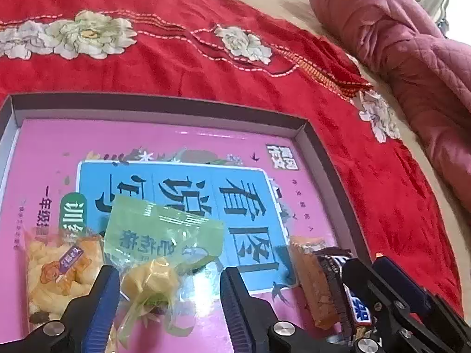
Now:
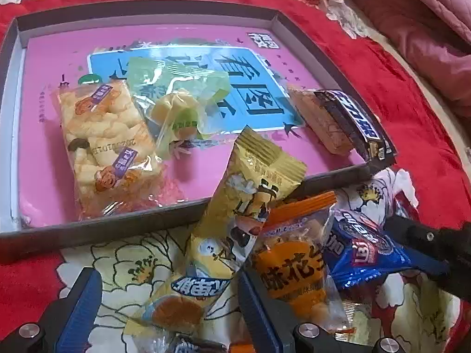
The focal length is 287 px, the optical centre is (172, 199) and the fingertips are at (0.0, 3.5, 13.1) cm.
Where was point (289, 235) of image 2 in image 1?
out of view
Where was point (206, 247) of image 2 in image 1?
out of view
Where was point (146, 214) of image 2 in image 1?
out of view
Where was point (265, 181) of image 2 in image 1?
out of view
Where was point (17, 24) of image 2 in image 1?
[12, 103]
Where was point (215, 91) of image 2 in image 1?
[204, 253]
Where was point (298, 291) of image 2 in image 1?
out of view
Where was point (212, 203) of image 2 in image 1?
out of view
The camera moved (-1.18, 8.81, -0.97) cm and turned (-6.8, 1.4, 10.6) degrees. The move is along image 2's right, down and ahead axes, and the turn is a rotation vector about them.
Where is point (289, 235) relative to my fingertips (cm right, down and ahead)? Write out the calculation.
Match in image 1: out of view, so can't triangulate
Depth: about 13.8 cm
Right of the camera: about 6.0 cm
Down from the camera: about 1.8 cm
From the fingertips = (right, down, depth) - fingertips = (6.0, 1.8, 13.8) - (0.0, 3.5, 13.1) = (6.0, -1.7, 0.7) cm
Between the fingers? no
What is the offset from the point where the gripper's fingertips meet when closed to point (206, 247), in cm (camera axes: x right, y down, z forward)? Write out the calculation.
Match in image 1: out of view, so can't triangulate
Depth: about 13.4 cm
Right of the camera = (x - centre x) * depth / focal length = (206 - 172) * 13.4 / 287 = 1.6 cm
Down from the camera = (y - centre y) * depth / focal length = (247 - 199) * 13.4 / 287 = 2.2 cm
From the fingertips = (right, down, depth) - fingertips = (1.6, 2.2, 13.4) - (0.0, 3.5, 13.1) = (1.6, -1.3, 0.3) cm
Between the fingers? maybe
